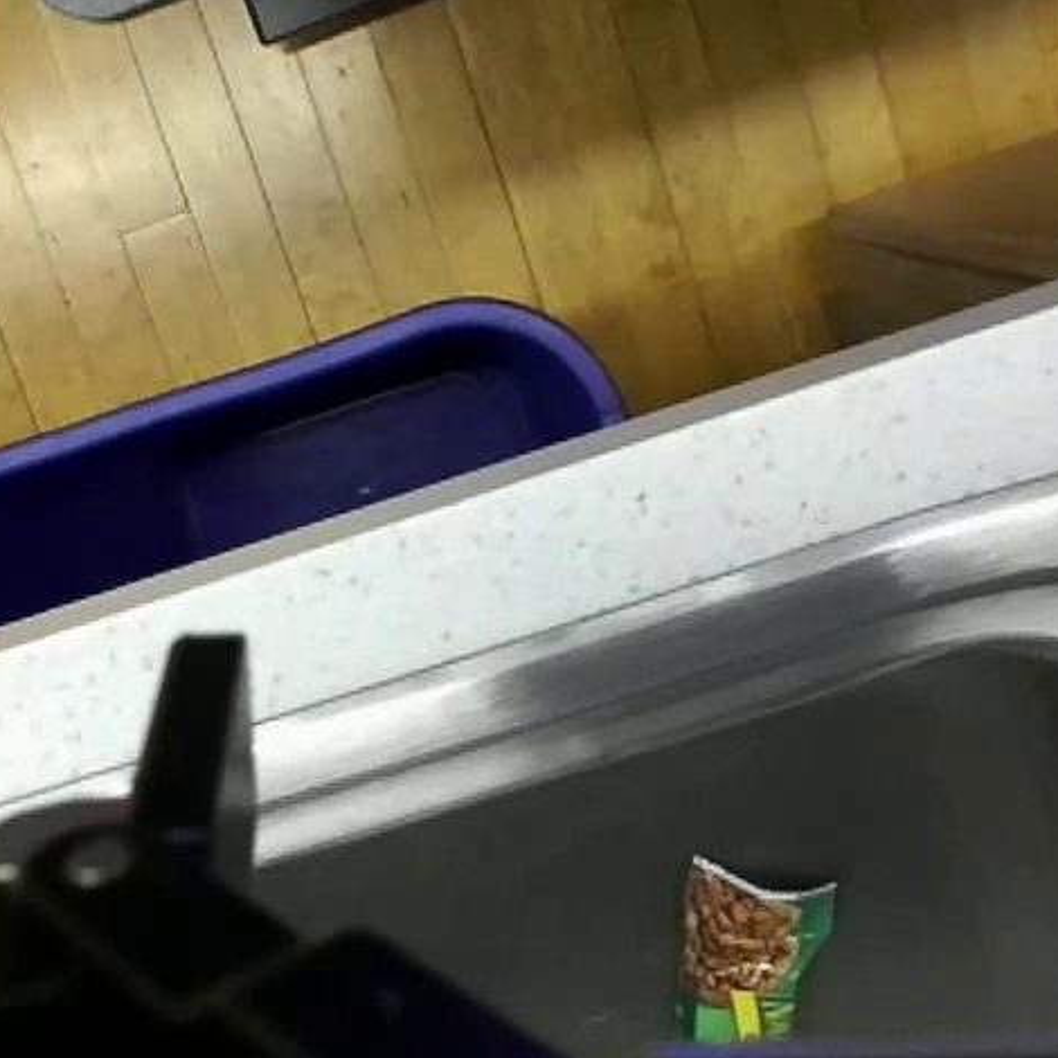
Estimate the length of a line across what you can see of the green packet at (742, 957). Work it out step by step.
Physical span ≈ 4.2 cm
Endpoints: (683, 946), (804, 969)
Span in the image = √((804 − 683)² + (969 − 946)²) = 123 px
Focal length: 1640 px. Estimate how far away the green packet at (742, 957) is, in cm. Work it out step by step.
Depth = focal length × physical span / span in the image = 1640 × 4.2 / 123 = 56.0 cm
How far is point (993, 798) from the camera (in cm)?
56.3
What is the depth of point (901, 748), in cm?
56.2
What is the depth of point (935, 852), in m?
0.57
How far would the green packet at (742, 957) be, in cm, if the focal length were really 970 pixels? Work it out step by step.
Depth = focal length × physical span / span in the image = 970 × 4.2 / 123 = 33.1 cm
